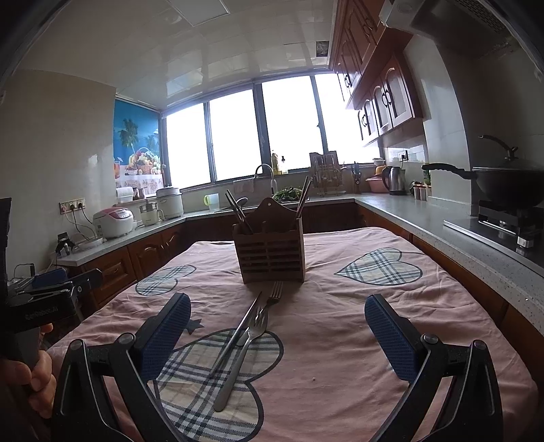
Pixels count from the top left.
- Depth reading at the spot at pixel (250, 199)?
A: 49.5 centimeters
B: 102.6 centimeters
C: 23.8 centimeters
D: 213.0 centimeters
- D: 213.0 centimeters
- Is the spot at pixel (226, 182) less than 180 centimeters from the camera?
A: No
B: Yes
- A: No
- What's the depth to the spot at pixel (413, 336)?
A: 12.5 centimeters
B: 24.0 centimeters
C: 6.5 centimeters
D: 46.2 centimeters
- C: 6.5 centimeters
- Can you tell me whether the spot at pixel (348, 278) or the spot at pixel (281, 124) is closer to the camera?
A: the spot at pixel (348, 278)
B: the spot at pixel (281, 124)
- A: the spot at pixel (348, 278)
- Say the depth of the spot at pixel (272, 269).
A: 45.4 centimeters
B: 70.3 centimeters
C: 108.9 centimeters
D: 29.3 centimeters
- A: 45.4 centimeters
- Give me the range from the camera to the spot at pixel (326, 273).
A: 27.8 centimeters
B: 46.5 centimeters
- B: 46.5 centimeters
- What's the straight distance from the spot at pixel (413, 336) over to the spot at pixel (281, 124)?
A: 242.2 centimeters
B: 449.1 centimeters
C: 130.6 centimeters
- A: 242.2 centimeters
